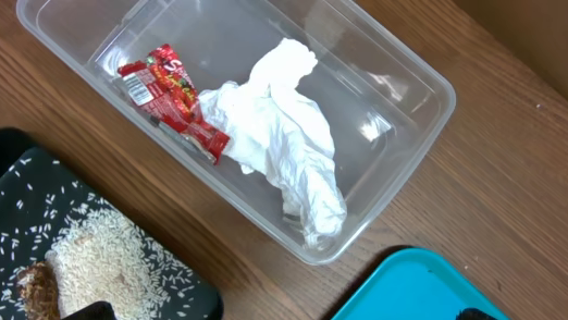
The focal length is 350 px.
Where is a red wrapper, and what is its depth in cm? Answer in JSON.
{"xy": [161, 90], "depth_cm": 34.8}
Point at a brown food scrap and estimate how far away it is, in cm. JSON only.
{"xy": [38, 290], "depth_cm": 32.4}
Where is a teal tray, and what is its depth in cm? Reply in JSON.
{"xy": [398, 314], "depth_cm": 37.1}
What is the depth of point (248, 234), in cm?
36.7
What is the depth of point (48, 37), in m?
0.28
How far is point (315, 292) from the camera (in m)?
0.37
